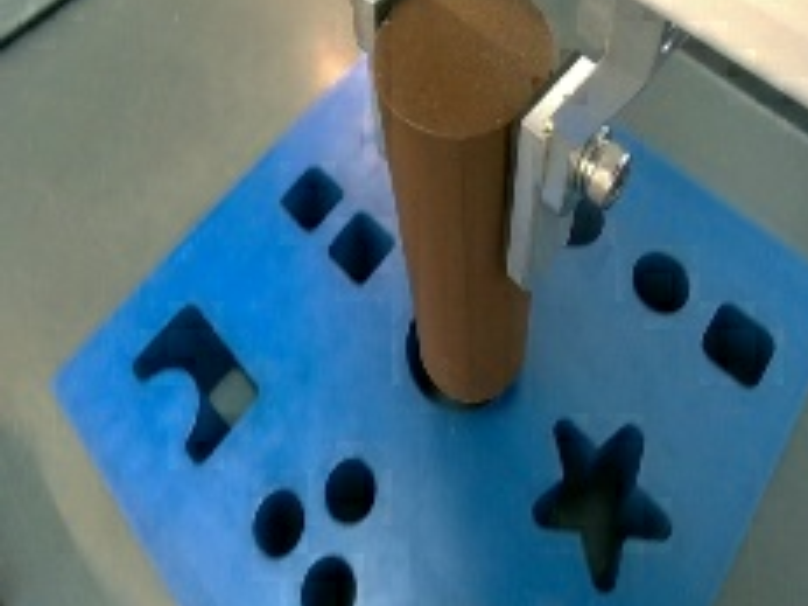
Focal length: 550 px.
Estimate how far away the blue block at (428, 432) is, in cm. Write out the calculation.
Real size: about 24.0 cm
Edge pixels: (134, 296), (725, 569)
Size in the image = sqrt((725 - 134)^2 + (569 - 296)^2) = 651 px
Distance from the camera = focal length * real size / size in the image = 550 * 24.0 / 651 = 20.3 cm
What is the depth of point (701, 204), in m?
0.231
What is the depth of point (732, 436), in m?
0.192
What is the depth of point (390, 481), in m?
0.194
